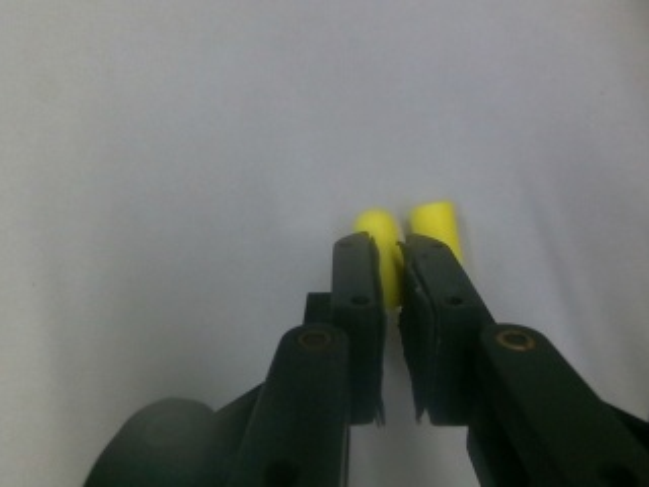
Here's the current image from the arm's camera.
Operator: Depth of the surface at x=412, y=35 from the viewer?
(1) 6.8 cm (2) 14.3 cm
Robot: 2
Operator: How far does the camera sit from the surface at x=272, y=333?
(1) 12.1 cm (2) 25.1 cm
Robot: 1
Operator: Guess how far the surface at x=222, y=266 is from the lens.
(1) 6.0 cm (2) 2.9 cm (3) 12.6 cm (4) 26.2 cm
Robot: 3
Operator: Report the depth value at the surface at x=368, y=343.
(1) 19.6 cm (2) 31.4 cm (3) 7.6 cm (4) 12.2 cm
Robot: 3
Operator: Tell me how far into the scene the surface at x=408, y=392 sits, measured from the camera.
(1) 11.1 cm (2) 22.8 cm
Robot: 1
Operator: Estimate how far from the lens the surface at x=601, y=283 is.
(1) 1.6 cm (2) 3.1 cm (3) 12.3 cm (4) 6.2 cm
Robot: 3
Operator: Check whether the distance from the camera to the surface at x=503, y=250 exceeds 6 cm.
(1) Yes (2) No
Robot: 1
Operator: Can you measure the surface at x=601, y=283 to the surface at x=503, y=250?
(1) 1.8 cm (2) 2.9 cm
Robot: 2
